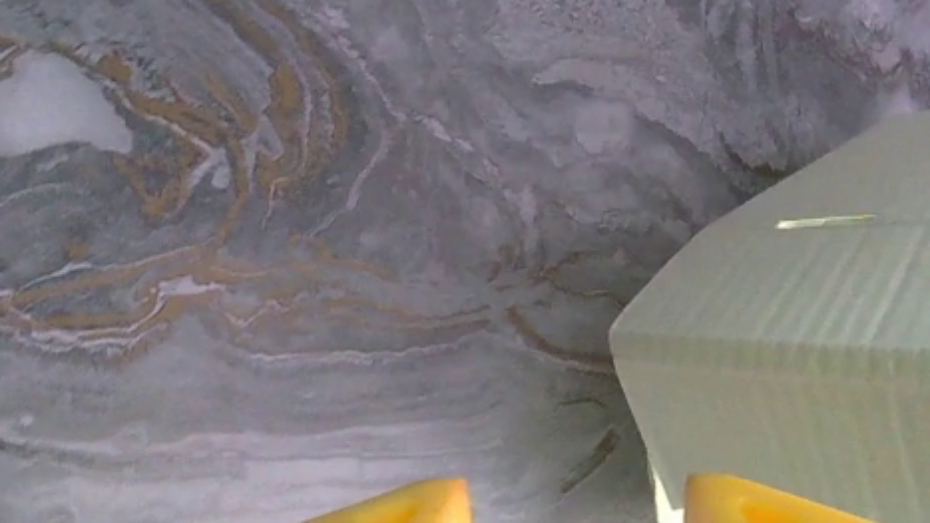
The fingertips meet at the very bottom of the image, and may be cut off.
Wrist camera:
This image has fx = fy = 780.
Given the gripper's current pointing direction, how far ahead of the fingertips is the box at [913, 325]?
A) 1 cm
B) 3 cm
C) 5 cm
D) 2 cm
C
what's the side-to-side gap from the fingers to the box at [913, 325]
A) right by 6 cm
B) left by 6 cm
A
